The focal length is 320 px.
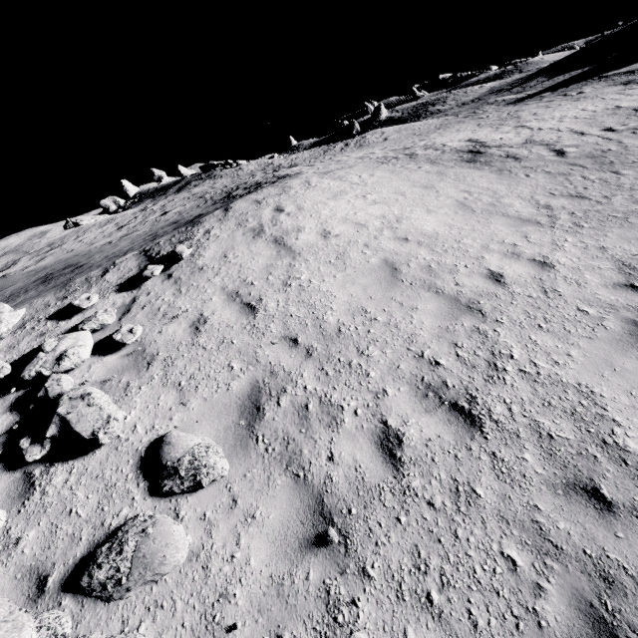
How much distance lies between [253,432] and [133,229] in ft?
63.0

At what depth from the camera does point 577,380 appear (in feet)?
14.0

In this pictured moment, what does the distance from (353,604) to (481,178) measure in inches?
485

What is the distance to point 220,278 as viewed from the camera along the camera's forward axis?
746cm

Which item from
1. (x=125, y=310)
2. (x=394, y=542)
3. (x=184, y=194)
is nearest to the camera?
(x=394, y=542)

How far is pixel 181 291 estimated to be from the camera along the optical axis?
729cm

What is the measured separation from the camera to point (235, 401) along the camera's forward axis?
480cm

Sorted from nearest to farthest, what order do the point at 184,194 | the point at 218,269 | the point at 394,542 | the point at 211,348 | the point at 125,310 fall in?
the point at 394,542 < the point at 211,348 < the point at 125,310 < the point at 218,269 < the point at 184,194

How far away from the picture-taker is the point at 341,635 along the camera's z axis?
2822 millimetres

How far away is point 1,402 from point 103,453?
103 inches

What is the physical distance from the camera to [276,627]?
2926 millimetres

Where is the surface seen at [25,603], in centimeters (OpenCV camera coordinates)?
(-303, 293, 329)

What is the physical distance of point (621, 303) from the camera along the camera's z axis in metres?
5.21

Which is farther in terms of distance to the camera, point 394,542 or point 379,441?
point 379,441

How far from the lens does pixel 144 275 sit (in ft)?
24.8

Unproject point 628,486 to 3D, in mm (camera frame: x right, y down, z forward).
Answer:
(3142, 1705, 3238)

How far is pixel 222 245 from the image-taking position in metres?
8.76

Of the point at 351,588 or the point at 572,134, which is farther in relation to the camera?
the point at 572,134

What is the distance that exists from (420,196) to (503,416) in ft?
27.0

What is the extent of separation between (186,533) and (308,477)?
1471 mm

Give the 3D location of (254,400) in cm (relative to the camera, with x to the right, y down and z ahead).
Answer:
(-96, 122, 478)

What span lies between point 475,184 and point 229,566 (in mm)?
11879
